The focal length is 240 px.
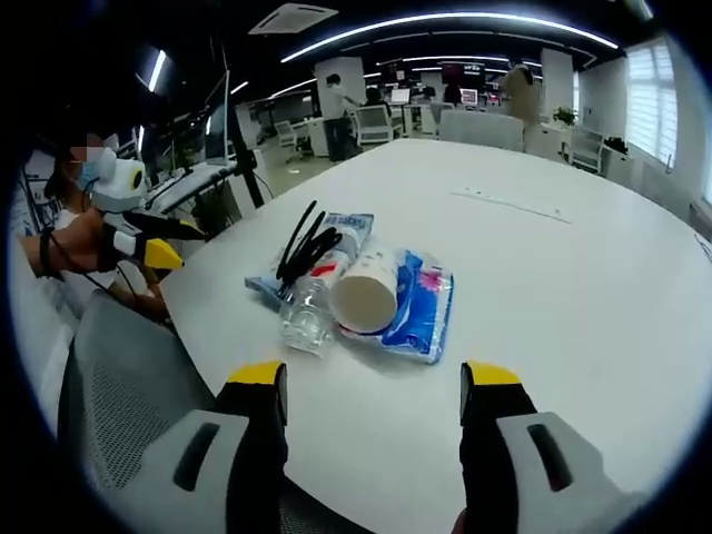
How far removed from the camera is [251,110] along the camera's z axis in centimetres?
406.2

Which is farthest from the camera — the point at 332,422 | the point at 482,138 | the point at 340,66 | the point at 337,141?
the point at 340,66

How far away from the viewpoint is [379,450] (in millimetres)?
150

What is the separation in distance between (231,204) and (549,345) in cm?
214.1

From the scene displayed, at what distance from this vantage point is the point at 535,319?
0.22 metres

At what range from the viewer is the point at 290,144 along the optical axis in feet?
13.38

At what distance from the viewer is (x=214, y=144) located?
48.9 cm

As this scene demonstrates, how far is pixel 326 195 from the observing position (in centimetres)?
57.3

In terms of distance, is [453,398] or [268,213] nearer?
[453,398]

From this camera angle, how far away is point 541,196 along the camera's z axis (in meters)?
0.45

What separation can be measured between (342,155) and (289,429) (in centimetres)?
384.5

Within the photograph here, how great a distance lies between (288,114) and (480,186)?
538.1 centimetres

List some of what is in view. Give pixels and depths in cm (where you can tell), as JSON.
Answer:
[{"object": "cable", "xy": [306, 248]}, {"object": "thin strip", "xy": [512, 206], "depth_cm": 42.6}, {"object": "table", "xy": [579, 289]}, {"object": "grey mesh chair", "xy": [122, 413]}]

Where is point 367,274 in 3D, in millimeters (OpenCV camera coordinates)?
(1, 12, 214)

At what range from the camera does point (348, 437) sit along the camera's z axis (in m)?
0.16

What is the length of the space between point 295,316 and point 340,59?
601.6cm

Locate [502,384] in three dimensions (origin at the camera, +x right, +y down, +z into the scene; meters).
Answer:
(0.055, 0.050, 0.074)

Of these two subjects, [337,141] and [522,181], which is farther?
[337,141]
